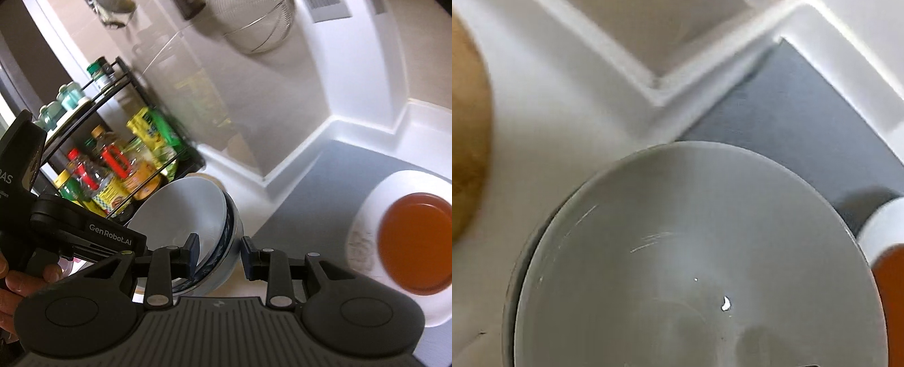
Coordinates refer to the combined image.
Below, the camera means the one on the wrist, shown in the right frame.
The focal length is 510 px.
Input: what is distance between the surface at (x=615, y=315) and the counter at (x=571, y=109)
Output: The real-world distance between the surface at (x=615, y=315) and the counter at (x=571, y=109) is approximately 0.211 m.
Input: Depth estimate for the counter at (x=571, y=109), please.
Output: Along the camera's viewing axis, the counter at (x=571, y=109) is 0.338 m out.
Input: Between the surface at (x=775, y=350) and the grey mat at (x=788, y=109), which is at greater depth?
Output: Checking the surface at (x=775, y=350) against the grey mat at (x=788, y=109), the farther from the camera turns out to be the grey mat at (x=788, y=109).
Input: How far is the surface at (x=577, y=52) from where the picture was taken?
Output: The depth of the surface at (x=577, y=52) is 0.313 m.
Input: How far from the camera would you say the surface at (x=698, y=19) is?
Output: The distance from the camera to the surface at (x=698, y=19) is 0.272 m.
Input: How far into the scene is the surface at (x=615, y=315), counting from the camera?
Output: Measured from the camera, the surface at (x=615, y=315) is 0.155 m away.
